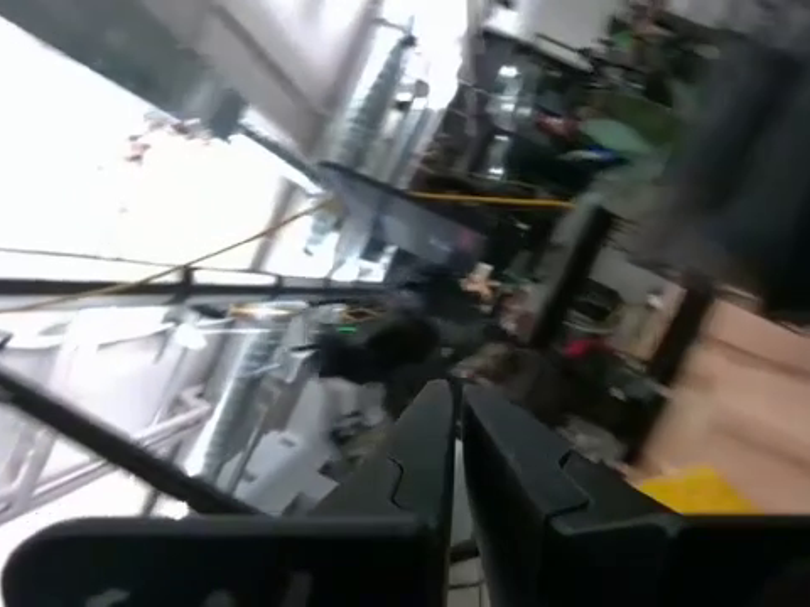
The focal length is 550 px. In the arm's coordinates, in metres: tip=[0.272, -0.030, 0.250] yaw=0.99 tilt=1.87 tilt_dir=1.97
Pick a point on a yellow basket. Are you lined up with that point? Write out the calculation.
Yellow basket: at (696, 491)
Going straight down, the gripper lands: right of the picture
Error right in the picture ≈ 0.074 m, ignoring height (the point only appears left of the landing spot because of the viewpoint)
Error up in the picture ≈ 0.319 m
Picture right, in the arm's axes = (cos(yaw), sin(yaw)) = (cos(0.99), sin(0.99)) = (0.549, 0.836)
Picture up, in the arm's axes = (-sin(yaw), cos(yaw)) = (-0.836, 0.549)
Move = error right × picture right + error up × picture up = 0.074 × (0.549, 0.836) + 0.319 × (-0.836, 0.549) = (-0.226, 0.237) m
New position = tip + move = (0.272, -0.030) + (-0.226, 0.237) = (0.046, 0.207) m
Distance to move = √((-0.226)² + 0.237²) = 0.327 m
Lined up (within 0.02 m)? 0.327 ≥ 0.02, so no
